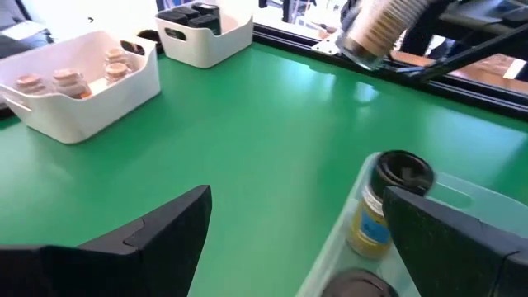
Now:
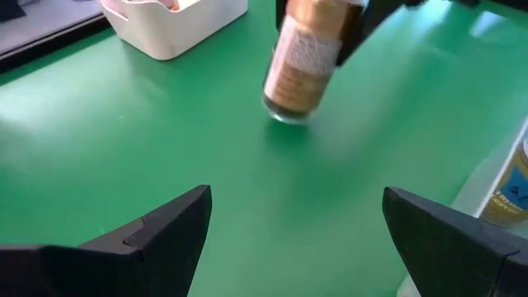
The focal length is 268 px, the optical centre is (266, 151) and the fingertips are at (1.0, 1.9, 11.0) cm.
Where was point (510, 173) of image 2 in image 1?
[361, 215]
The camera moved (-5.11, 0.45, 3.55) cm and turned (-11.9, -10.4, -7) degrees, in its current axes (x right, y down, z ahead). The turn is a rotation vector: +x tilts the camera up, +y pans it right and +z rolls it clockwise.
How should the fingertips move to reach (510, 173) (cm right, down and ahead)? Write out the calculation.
Same point in image 1: (361, 215)
Lens distortion: small
Corrected for the turn = (361, 215) rotated by (11.9, 10.4, 7) degrees = (410, 176)
Disparity in x = 410 − 510 = -100 px
Pixels from centre = 410 − 266 = 144 px
Depth = (focal length × move right − pixels from centre × move ahead) ÷ disparity = (268 × (-5.11) − 144 × 3.55) ÷ (-100) = (-1369.48 − 511.2) ÷ (-100) = -1880.68 ÷ (-100) = 18.8 cm
Right of the camera ≈ 17.3 cm
Down from the camera ≈ 1.6 cm
From the fingertips = (right, down, depth) − fingertips = (17.3, 1.6, 18.8) − (1.0, 1.9, 11.0) = (16.3, -0.3, 7.8) cm
Would the fingertips close on that exact spot? no
